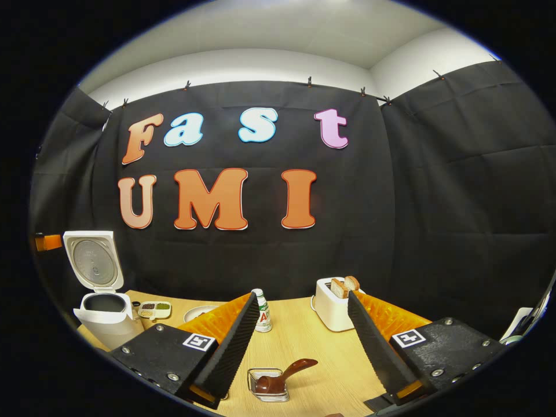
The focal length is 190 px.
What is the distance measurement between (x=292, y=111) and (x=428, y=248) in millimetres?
1076

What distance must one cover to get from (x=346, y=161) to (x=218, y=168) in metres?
0.658

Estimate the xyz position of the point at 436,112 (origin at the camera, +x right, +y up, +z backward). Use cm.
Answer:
(78.1, 57.7, -54.8)

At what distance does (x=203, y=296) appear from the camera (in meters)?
0.818

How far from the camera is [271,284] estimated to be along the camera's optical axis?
2.825 ft

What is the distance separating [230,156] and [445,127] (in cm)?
108.2

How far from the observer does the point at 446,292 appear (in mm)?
469

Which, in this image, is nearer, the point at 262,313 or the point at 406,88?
the point at 262,313

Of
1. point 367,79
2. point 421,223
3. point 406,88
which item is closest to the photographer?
point 421,223

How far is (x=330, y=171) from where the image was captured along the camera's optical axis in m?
0.901

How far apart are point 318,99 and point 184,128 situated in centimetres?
78.6

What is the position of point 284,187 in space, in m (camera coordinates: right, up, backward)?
(0.031, 0.111, -0.875)

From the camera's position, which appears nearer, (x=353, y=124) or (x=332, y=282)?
(x=332, y=282)

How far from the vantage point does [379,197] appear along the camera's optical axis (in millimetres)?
922

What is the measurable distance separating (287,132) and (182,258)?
0.897 meters

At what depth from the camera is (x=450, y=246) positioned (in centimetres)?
51.5

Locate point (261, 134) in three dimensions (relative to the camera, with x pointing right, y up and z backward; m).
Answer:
(-0.093, 0.424, -0.863)

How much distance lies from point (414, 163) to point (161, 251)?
1429mm

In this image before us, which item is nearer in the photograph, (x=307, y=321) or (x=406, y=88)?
(x=307, y=321)

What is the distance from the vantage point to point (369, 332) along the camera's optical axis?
2.99 inches

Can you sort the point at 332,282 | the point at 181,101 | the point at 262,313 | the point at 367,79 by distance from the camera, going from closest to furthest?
the point at 262,313, the point at 332,282, the point at 181,101, the point at 367,79

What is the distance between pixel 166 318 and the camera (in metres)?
0.529

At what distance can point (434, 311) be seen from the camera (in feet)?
1.622
